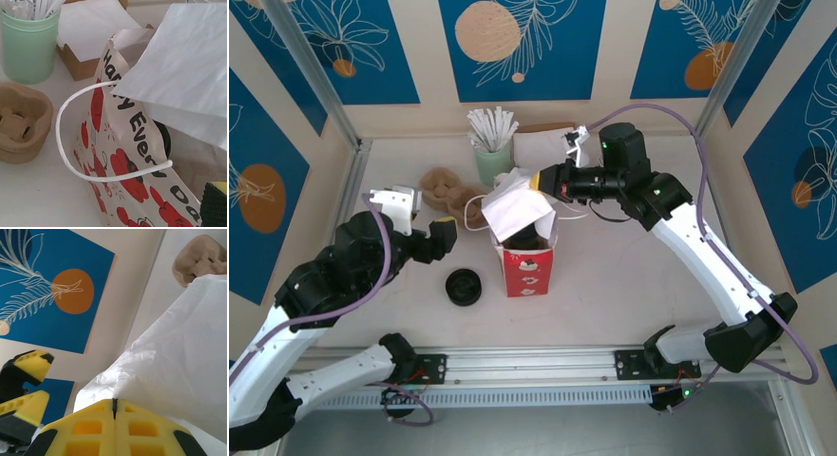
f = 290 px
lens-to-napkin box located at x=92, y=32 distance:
611 mm
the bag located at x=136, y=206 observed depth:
311 mm
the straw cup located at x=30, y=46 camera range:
469 mm
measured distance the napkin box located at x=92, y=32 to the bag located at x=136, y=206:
411 mm
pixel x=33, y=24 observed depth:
431 mm
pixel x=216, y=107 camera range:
161 mm
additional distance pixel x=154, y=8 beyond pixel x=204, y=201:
695 mm
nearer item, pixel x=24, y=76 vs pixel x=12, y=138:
pixel x=12, y=138
